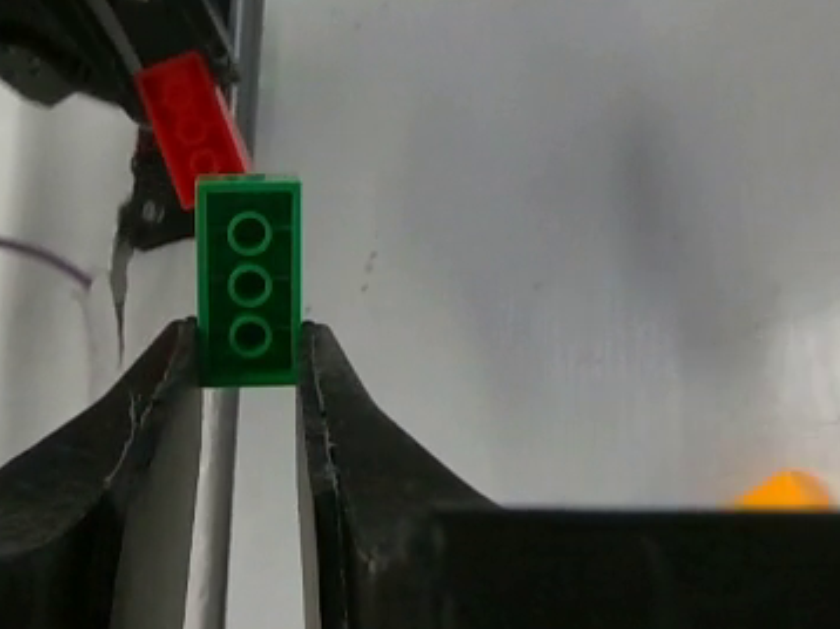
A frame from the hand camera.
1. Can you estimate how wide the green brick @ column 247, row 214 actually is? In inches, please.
0.6 inches.
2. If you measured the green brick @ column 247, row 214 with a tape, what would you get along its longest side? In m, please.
0.033 meters.
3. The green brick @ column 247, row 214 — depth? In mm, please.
144 millimeters.
